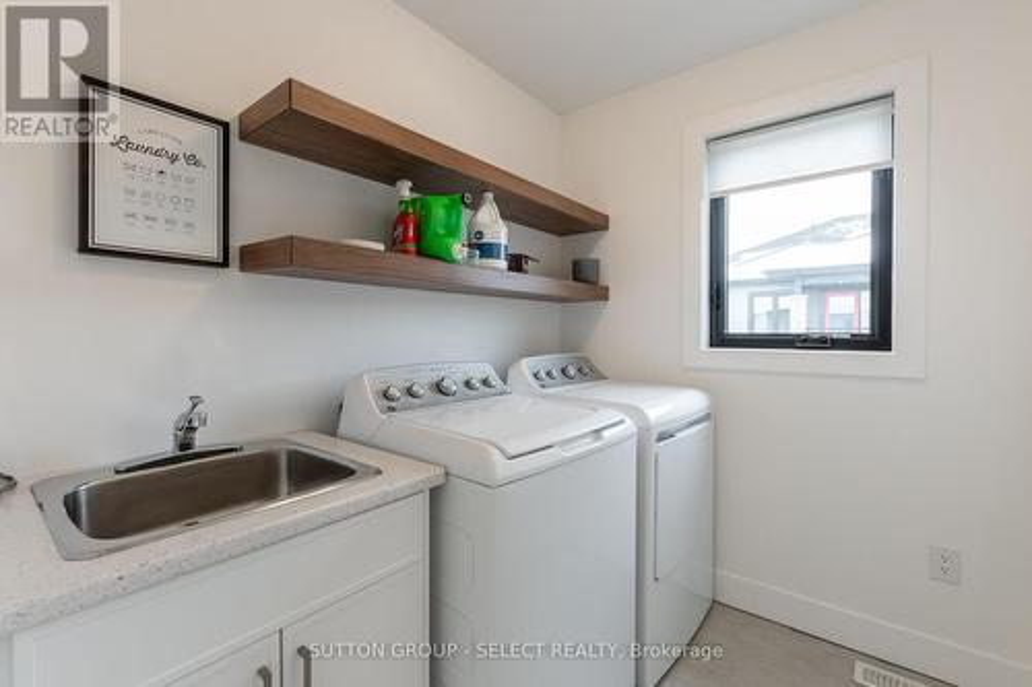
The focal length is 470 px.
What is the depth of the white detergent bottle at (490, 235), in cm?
175.2
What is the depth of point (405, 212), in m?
1.566
